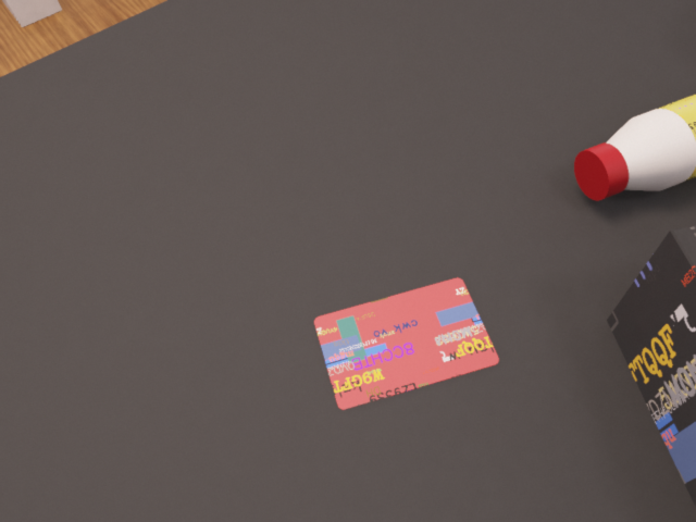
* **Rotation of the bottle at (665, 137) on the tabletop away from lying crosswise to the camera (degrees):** 23
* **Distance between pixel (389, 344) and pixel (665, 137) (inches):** 7.4
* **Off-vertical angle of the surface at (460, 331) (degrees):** 90
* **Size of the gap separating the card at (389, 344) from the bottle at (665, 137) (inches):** 3.6
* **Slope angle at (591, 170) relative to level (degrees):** 90
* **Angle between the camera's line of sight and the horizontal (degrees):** 57
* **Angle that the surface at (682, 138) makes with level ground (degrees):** 28
